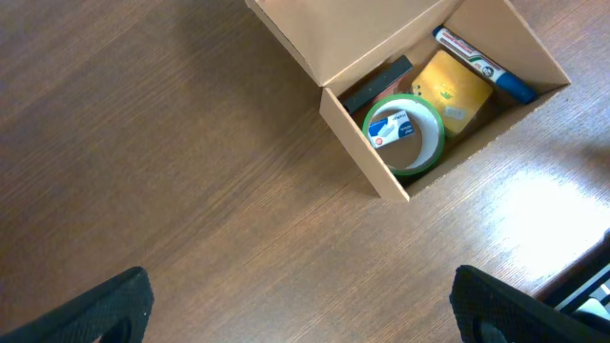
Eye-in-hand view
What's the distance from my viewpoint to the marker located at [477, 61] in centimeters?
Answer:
34.9 cm
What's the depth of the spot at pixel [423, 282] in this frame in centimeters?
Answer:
37.8 cm
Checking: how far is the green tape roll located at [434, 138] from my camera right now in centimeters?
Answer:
34.5 cm
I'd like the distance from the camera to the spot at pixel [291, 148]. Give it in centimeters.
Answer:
38.8 cm
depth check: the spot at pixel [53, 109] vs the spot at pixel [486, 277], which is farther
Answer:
the spot at pixel [53, 109]
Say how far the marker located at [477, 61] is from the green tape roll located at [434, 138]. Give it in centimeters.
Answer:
10.2 cm
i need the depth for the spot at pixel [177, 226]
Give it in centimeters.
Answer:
38.5 cm
